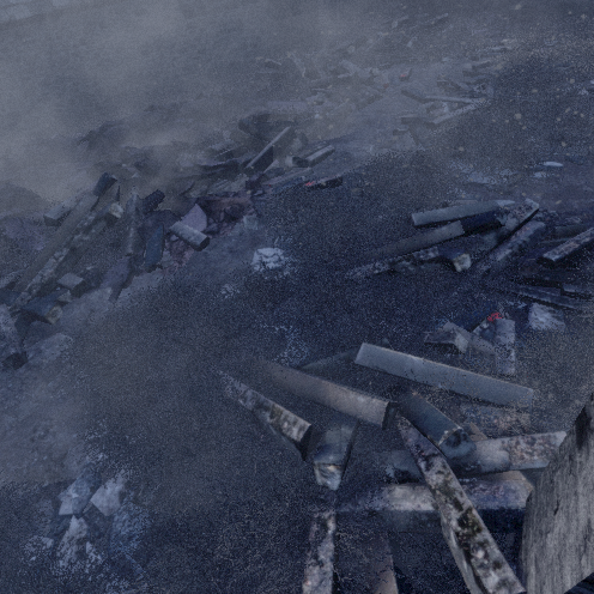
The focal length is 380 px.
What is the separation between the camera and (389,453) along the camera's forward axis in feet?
9.52

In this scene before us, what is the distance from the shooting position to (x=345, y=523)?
2659 millimetres

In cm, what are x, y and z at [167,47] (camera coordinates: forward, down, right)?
(1100, -744, -388)

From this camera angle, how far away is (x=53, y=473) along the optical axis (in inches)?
132

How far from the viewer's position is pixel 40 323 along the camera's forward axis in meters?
4.93

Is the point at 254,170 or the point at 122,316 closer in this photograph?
the point at 122,316

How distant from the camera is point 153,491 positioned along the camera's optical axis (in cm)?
303

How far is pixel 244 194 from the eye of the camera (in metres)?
6.41

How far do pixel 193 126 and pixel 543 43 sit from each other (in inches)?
361

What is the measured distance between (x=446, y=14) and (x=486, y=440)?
569 inches

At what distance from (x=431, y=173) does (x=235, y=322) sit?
3.75m

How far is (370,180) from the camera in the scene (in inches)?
224

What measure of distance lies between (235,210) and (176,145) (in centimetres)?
289

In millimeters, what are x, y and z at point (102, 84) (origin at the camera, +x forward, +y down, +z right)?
(10614, -6141, -5624)

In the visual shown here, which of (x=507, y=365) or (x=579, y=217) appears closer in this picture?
(x=507, y=365)

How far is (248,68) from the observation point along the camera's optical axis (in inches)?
460

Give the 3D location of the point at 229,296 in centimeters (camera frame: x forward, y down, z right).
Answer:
(431, -1, -77)

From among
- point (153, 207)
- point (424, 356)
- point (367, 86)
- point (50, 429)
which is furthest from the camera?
point (367, 86)

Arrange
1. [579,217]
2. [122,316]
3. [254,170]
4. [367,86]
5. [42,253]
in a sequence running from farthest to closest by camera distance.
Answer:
[367,86] → [254,170] → [42,253] → [579,217] → [122,316]

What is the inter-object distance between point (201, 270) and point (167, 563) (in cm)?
344

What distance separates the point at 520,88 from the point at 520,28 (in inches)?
177

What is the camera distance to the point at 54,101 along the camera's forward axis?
33.5 ft

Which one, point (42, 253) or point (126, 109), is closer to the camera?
point (42, 253)
